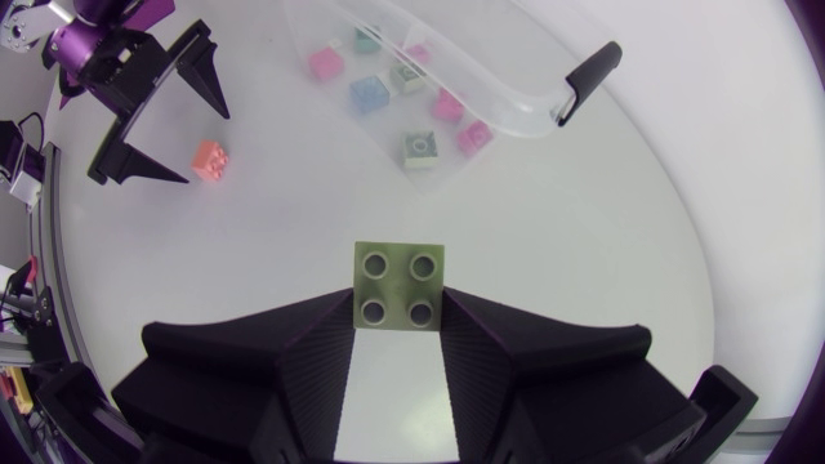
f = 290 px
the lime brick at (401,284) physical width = 31 millimetres
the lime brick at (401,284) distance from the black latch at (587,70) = 143 millimetres
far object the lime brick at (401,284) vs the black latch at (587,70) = The black latch
